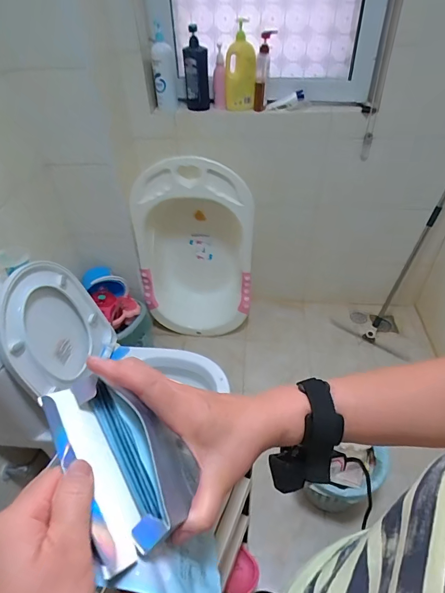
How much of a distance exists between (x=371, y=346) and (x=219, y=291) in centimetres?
80.0

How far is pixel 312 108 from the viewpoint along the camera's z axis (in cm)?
141.9

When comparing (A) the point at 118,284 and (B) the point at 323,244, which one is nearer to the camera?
(A) the point at 118,284

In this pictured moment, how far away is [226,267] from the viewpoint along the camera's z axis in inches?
69.07

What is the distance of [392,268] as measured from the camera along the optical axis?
2.05 m

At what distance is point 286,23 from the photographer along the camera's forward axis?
1321 mm

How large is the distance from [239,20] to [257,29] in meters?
0.07

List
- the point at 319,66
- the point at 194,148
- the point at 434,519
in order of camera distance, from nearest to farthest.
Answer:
the point at 434,519, the point at 319,66, the point at 194,148

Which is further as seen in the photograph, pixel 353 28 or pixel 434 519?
pixel 353 28

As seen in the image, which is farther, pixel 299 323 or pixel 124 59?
pixel 299 323

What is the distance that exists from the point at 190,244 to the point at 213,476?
5.146 ft

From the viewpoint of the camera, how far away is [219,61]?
4.592ft

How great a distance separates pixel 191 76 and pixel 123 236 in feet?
2.24

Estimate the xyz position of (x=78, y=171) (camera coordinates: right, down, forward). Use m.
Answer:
(-0.548, -0.475, 1.410)

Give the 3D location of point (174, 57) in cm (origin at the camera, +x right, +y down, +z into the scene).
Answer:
(-18.2, -90.1, 139.8)

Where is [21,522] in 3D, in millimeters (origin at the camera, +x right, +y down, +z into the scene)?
(-111, 125, 204)

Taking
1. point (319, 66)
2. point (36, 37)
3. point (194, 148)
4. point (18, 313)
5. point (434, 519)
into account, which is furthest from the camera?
point (194, 148)

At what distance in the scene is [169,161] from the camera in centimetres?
139.9

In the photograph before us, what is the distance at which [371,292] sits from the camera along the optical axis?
2.08 meters

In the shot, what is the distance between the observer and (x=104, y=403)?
282 mm

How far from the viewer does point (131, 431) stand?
27.5cm

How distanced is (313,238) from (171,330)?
845 mm

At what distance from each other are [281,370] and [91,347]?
90.6 cm
